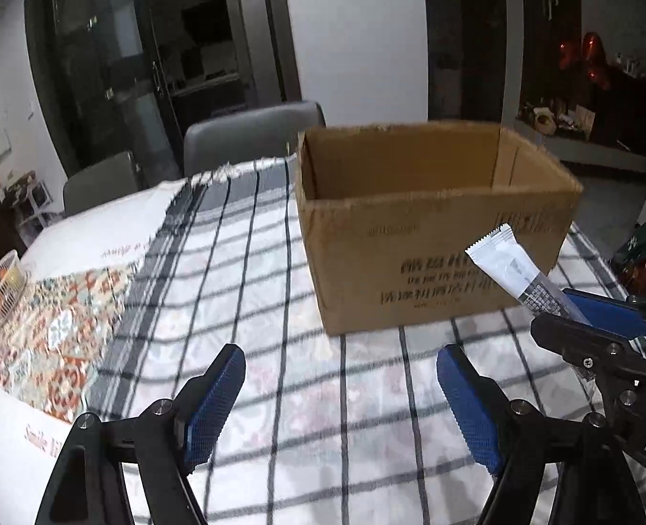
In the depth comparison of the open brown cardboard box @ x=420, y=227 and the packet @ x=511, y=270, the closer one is the packet.
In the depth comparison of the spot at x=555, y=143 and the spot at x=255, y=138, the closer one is the spot at x=255, y=138.
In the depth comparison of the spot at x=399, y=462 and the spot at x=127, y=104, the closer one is the spot at x=399, y=462.
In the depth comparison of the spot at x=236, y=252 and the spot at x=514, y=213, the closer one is the spot at x=514, y=213.
